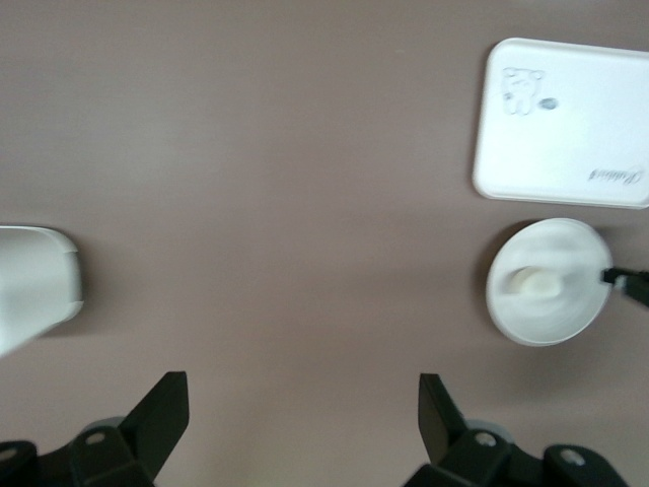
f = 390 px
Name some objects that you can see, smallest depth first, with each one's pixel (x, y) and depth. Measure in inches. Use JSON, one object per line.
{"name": "white plastic container", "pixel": [41, 283], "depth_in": 18.4}
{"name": "white plastic tray", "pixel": [561, 123], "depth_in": 22.6}

